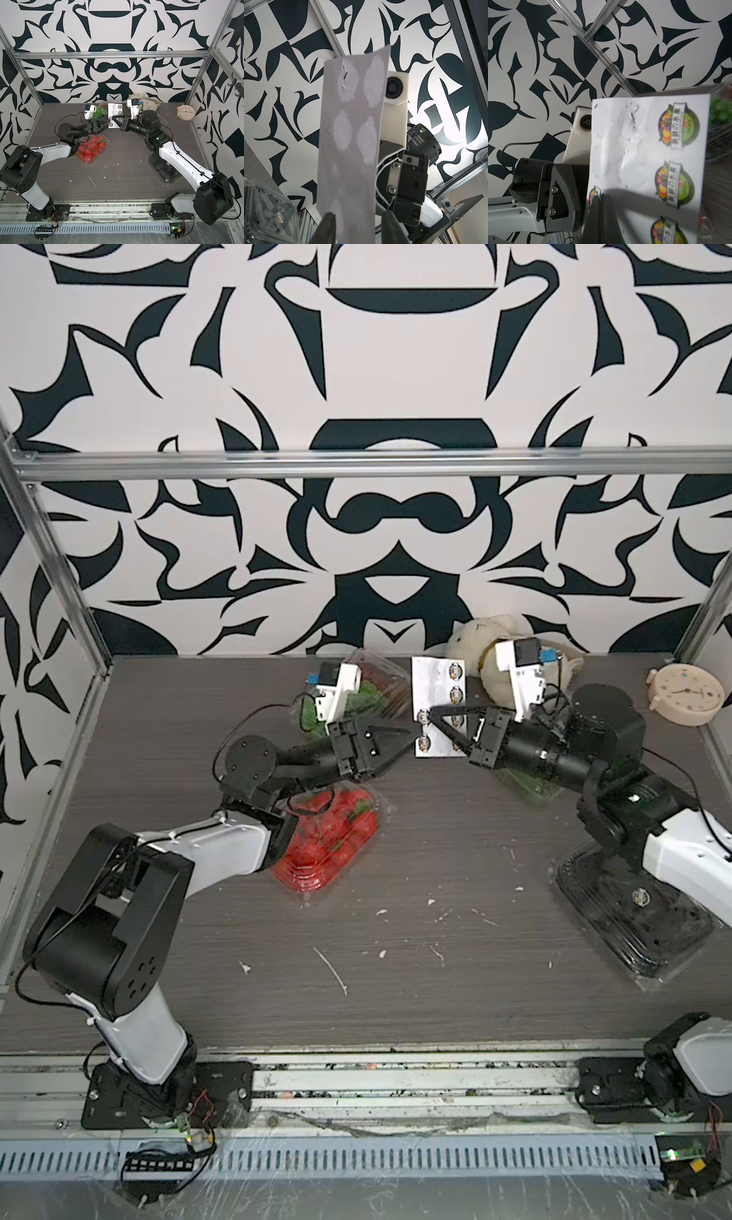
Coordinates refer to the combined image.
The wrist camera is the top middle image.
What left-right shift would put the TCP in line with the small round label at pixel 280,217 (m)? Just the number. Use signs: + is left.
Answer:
+0.19
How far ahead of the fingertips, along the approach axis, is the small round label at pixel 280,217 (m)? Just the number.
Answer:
0.21
